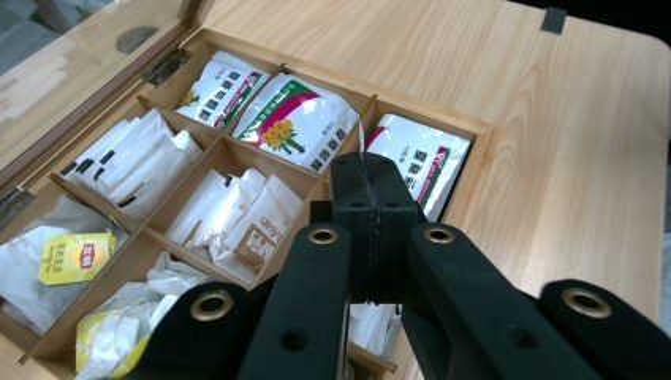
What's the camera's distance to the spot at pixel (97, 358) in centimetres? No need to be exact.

15cm

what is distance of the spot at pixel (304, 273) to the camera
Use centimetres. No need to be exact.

6cm

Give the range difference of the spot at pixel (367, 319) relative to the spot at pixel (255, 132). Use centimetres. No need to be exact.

-5cm

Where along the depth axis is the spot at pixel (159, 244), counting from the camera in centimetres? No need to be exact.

19cm

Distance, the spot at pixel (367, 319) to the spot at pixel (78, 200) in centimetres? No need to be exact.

18cm

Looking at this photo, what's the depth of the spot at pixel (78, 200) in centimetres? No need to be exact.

21cm

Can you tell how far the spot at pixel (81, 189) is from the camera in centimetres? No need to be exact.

19cm

